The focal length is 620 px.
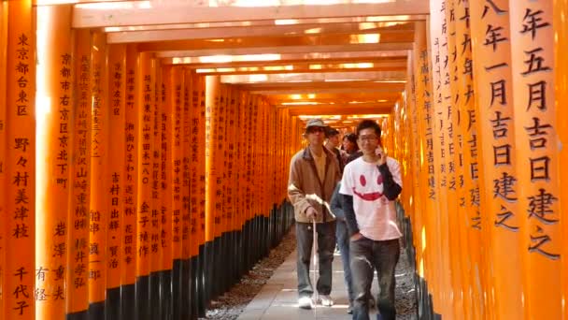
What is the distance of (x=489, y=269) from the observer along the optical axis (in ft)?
7.48

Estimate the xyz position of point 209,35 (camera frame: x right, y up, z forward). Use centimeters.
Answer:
(-56, 94, 473)

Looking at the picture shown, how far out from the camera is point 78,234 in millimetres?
4188

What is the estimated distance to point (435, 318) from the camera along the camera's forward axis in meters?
4.44

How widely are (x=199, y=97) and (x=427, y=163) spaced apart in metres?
2.82

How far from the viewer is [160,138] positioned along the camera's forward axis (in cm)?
549

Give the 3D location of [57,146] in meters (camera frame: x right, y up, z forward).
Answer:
(-1.44, 0.09, 3.96)

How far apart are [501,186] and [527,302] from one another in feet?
1.45

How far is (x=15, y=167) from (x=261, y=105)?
6607mm

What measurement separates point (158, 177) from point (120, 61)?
1109 millimetres

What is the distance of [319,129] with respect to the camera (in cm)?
632

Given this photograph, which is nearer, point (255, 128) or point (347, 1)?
point (347, 1)

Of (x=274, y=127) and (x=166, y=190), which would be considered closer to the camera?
(x=166, y=190)

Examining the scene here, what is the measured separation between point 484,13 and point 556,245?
876mm

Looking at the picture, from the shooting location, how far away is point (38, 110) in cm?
397

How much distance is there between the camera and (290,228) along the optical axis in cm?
1570

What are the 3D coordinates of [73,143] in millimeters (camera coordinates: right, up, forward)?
(-1391, 108, 4125)

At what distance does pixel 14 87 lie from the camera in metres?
3.48

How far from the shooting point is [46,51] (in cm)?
398

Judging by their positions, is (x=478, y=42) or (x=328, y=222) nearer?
(x=478, y=42)

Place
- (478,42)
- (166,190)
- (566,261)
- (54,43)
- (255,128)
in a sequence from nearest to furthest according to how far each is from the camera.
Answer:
(566,261)
(478,42)
(54,43)
(166,190)
(255,128)

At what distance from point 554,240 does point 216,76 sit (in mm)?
5842

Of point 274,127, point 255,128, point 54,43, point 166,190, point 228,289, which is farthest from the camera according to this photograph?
point 274,127
